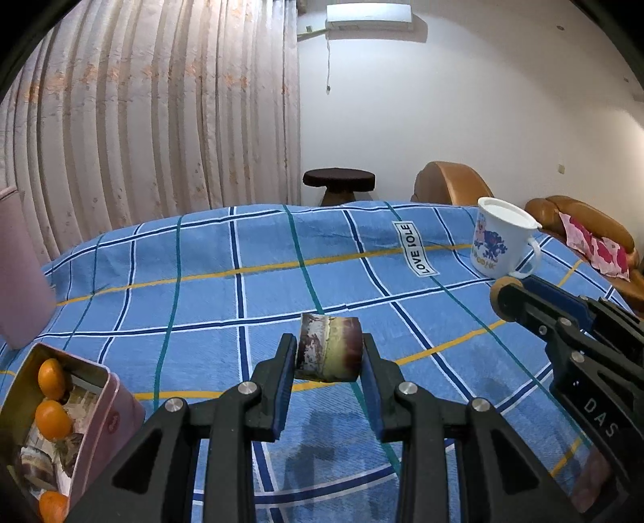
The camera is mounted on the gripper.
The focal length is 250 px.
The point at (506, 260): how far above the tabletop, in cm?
3.1 centimeters
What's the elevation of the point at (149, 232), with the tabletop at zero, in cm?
5.4 centimeters
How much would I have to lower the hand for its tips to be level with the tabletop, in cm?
5.8 centimeters
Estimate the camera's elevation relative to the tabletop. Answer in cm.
15.9 centimeters
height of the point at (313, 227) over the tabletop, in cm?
4.1 centimeters
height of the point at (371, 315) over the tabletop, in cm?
0.0 centimeters
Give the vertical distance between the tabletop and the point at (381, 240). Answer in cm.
2.5 centimeters
